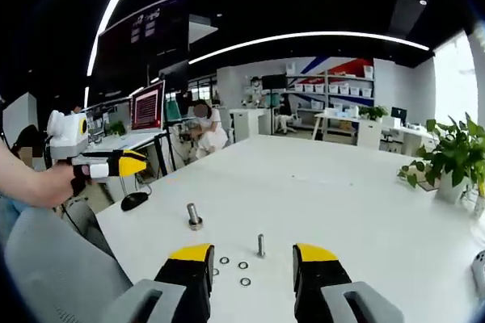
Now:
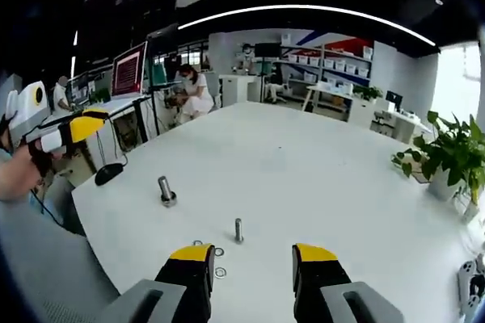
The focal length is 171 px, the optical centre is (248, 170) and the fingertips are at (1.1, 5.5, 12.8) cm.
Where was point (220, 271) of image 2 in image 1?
[245, 281]
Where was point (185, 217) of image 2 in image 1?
[211, 238]
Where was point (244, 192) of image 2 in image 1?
[264, 214]
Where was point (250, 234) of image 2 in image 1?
[273, 249]
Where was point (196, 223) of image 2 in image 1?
[222, 242]
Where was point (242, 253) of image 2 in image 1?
[265, 266]
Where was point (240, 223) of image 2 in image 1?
[262, 238]
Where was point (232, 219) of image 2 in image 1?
[255, 235]
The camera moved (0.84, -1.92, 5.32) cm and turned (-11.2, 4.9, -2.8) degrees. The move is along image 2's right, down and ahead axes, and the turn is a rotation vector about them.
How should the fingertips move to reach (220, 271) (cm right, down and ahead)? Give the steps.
Match in image 1: (245, 281)
Lens distortion: too large to triangulate
Estimated depth ≈ 23.7 cm
Right of the camera ≈ -4.6 cm
Down from the camera ≈ 16.2 cm
From the fingertips = (right, down, depth) - fingertips = (-4.6, 16.2, 23.7) - (1.1, 5.5, 12.8) = (-5.7, 10.7, 10.9) cm
If I closed now, would that point be between the fingertips? no
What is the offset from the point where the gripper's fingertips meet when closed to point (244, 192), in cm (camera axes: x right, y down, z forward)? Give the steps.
Match in image 1: (264, 214)
Lens distortion: too large to triangulate
Estimated depth ≈ 39.7 cm
Right of the camera = (x - centre x) * depth / focal length = (244 - 248) * 39.7 / 171 = -0.9 cm
Down from the camera = (y - centre y) * depth / focal length = (192 - 170) * 39.7 / 171 = 5.1 cm
From the fingertips = (right, down, depth) - fingertips = (-0.9, 5.1, 39.7) - (1.1, 5.5, 12.8) = (-2.0, -0.4, 26.9) cm
If I closed now, would that point be between the fingertips? no
